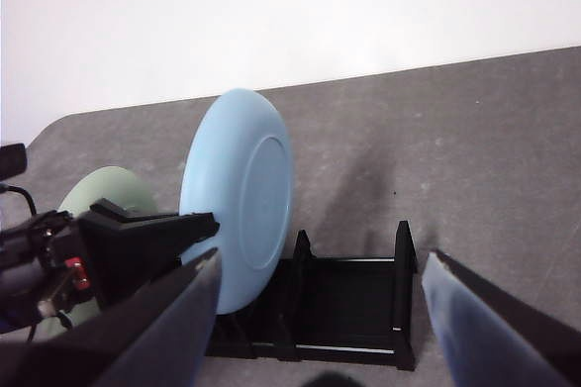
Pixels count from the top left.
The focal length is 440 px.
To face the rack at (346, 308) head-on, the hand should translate twenty-five millimetres to the right and two hundred thirty-seven millimetres down.
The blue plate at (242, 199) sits two hundred forty-six millimetres from the gripper's fingertips.
